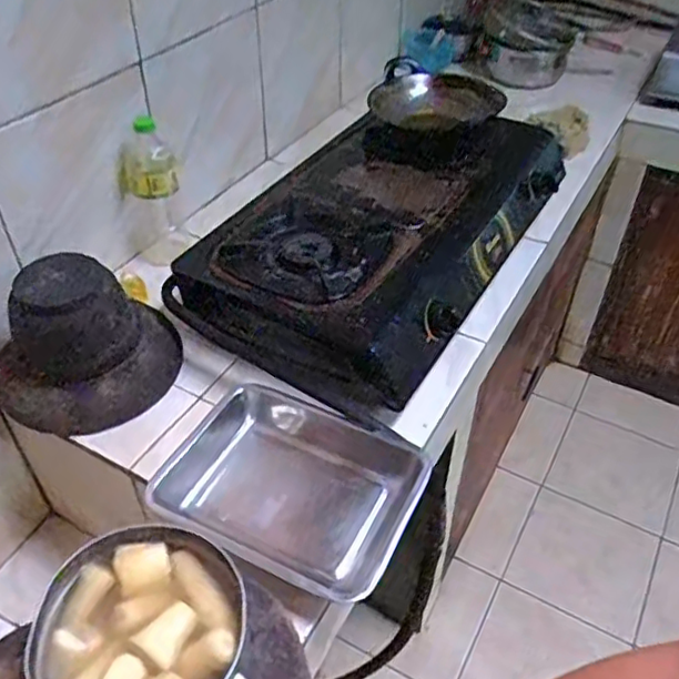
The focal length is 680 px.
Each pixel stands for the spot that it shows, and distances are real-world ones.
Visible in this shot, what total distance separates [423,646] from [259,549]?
822 mm

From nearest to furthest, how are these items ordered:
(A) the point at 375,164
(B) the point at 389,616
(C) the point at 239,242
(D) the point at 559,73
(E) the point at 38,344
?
1. (E) the point at 38,344
2. (C) the point at 239,242
3. (A) the point at 375,164
4. (B) the point at 389,616
5. (D) the point at 559,73

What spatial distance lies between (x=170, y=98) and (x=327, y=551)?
814mm

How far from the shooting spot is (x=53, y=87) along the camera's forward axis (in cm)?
86.7

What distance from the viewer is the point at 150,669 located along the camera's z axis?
1.774 feet

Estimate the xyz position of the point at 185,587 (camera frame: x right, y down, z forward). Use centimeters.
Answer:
(-13.5, 21.8, 59.7)

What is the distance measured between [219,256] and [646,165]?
1.054 m

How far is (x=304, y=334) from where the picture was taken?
2.870ft

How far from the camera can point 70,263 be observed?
837mm

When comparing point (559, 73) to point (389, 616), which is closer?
point (389, 616)

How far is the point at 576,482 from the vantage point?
170.8 cm

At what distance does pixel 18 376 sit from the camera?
851 millimetres

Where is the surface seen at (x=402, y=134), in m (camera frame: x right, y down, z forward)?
(0.100, -0.328, 1.089)

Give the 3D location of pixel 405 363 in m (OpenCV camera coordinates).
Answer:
(0.084, 0.030, 0.866)

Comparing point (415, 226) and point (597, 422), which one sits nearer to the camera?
point (415, 226)

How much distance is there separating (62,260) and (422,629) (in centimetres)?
105.4

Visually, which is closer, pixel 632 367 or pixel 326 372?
pixel 326 372

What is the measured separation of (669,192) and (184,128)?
108.1 centimetres

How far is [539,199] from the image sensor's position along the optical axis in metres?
1.158

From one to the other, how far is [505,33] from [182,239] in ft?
3.002

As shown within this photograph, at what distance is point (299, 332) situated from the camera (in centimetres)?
87.8

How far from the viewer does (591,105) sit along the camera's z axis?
68.67 inches

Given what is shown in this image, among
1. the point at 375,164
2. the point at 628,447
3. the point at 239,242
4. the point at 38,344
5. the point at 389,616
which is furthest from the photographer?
the point at 628,447
